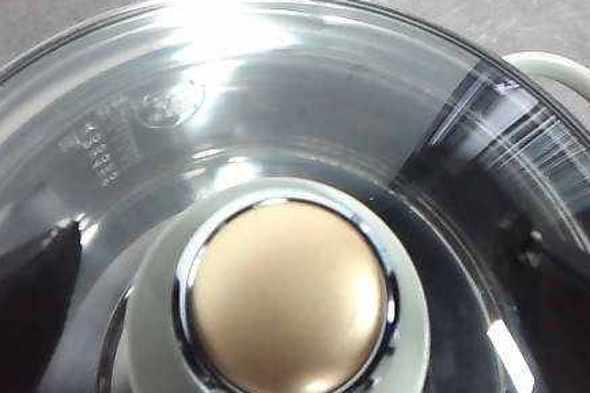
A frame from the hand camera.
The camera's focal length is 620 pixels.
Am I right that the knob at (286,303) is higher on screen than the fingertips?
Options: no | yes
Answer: no
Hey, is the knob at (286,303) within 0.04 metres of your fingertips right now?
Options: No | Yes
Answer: Yes
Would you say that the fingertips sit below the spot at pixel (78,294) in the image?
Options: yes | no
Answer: no
